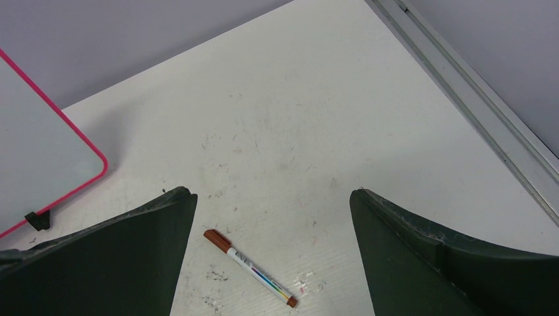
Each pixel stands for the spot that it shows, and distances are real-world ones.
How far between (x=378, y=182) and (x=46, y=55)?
61.3cm

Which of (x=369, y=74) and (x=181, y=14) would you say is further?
(x=181, y=14)

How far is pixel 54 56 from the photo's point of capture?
0.524 meters

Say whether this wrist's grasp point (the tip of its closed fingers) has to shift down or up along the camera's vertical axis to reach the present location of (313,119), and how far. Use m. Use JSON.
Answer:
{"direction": "up", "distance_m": 0.073}

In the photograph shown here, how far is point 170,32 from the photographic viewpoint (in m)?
0.549

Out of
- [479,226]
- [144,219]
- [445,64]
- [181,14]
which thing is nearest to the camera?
[144,219]

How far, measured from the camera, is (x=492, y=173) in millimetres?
312

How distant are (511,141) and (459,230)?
0.436ft

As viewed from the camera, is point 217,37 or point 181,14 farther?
point 217,37

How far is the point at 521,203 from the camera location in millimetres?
292

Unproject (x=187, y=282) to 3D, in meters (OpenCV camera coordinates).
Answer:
(-0.111, 0.154, 0.350)

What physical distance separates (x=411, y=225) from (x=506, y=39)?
0.385 m

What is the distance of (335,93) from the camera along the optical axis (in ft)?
1.387

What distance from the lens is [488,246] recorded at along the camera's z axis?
7.3 centimetres

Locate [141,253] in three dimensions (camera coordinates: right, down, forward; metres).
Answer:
(-0.043, 0.030, 0.090)

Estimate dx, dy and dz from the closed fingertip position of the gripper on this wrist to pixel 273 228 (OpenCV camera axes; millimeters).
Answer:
(-1, 69, 203)

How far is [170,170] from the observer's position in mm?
441

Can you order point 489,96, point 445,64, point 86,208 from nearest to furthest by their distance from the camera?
point 489,96
point 445,64
point 86,208

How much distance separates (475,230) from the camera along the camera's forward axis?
292mm

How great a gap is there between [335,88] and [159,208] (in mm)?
366

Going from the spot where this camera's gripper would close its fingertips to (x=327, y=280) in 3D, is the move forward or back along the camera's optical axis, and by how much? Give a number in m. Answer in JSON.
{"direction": "forward", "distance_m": 0.159}

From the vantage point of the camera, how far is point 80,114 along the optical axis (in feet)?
1.891

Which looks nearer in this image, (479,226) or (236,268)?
(479,226)

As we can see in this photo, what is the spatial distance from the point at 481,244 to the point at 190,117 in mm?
463

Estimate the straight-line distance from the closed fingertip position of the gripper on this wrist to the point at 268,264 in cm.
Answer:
21.4

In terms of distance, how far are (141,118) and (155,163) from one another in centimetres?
11.4

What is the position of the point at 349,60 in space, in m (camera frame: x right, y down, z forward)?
(0.112, -0.150, 0.444)
